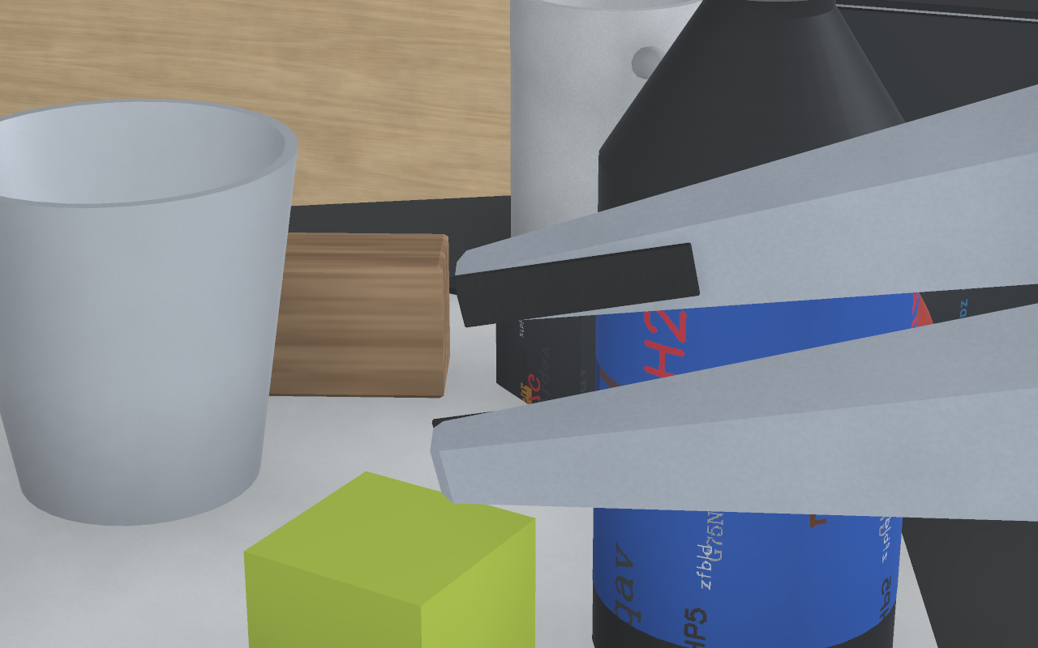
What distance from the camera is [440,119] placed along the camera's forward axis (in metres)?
3.08

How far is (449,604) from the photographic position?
16.39 inches

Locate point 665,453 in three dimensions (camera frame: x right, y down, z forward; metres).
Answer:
(0.020, 0.018, 0.300)

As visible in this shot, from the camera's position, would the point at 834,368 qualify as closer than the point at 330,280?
Yes

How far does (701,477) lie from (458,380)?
312 mm

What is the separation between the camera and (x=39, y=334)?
1.652 feet

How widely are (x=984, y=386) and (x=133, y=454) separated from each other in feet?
0.92

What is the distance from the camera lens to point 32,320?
0.50 metres

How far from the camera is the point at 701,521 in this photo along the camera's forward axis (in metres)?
0.43

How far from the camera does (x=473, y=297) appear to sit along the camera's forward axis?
0.35 meters

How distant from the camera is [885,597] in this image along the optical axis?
45.5cm

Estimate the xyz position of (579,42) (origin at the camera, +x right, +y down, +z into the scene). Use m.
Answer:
(0.019, -0.087, 0.662)

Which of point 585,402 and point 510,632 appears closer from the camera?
point 585,402

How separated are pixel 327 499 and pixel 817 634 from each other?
0.10 meters

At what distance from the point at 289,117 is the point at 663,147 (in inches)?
109.50

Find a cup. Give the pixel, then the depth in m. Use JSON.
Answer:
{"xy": [139, 302], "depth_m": 0.497}

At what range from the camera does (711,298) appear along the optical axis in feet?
1.14

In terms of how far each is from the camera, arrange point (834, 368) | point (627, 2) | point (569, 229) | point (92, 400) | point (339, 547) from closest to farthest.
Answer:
point (834, 368)
point (569, 229)
point (339, 547)
point (92, 400)
point (627, 2)
